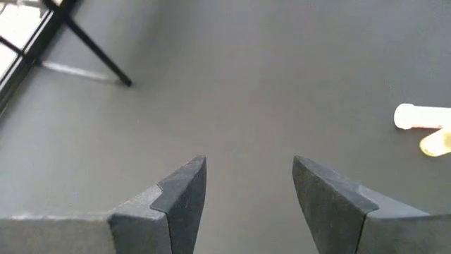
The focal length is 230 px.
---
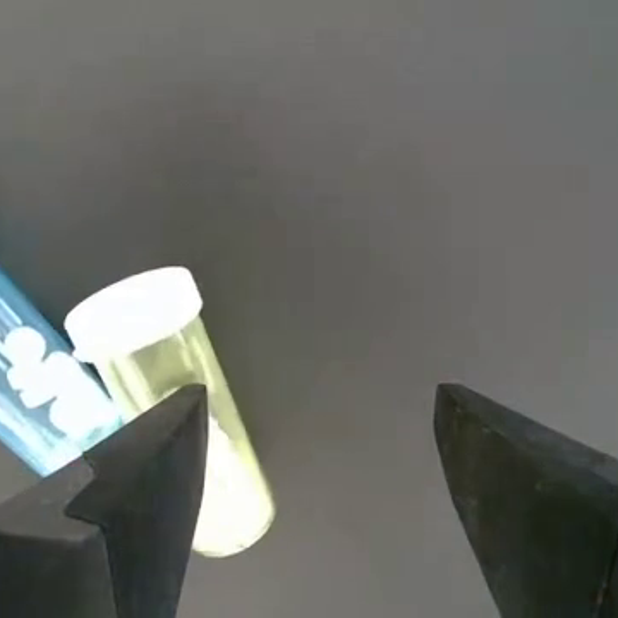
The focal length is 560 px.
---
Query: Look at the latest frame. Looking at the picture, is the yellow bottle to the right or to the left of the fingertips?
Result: Left
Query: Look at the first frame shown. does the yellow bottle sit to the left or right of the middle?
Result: Right
